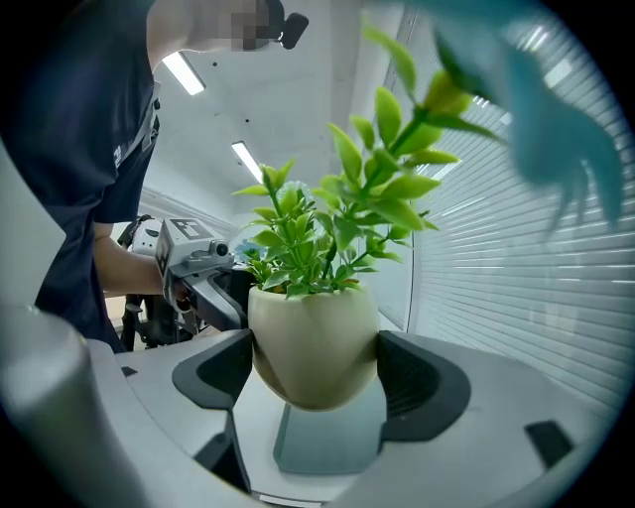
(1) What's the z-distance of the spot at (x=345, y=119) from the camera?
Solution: 194.9cm
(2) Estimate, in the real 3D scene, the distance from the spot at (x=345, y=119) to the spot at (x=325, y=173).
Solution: 166.2cm
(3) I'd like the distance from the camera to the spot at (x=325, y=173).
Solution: 358.9cm
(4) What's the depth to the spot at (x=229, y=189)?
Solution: 361.5cm
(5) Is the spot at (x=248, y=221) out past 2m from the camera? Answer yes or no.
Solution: Yes
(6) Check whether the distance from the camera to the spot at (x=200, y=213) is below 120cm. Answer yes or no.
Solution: No
